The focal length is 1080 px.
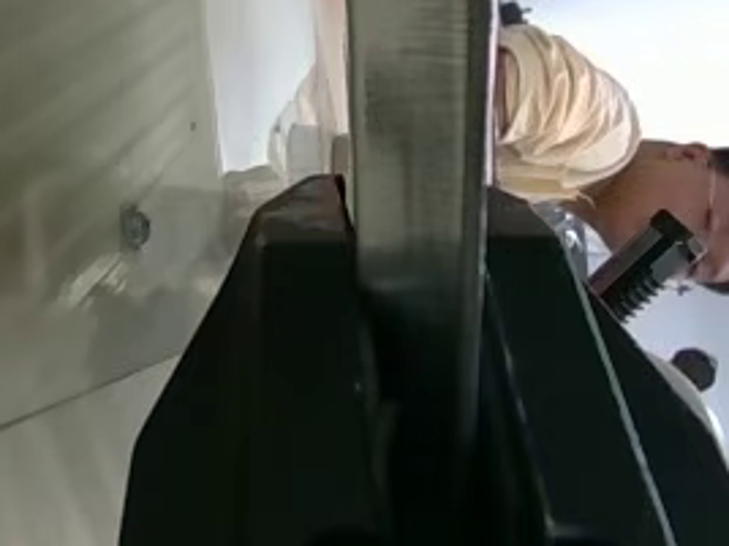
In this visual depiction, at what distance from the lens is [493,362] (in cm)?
6.7

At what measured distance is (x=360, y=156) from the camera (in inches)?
2.62

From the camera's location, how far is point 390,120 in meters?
0.06

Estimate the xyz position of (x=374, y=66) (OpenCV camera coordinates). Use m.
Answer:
(0.000, -0.012, 0.063)

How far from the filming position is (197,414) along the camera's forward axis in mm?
67

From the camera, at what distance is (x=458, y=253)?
64 mm

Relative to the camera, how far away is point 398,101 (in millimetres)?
63

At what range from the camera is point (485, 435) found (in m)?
0.07

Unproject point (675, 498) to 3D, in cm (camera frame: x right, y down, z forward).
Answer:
(1.7, 1.2, 6.3)

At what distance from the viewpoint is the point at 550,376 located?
0.214ft

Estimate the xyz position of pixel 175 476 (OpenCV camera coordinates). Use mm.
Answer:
(-11, 12, 64)

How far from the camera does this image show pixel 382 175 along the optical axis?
0.07 m
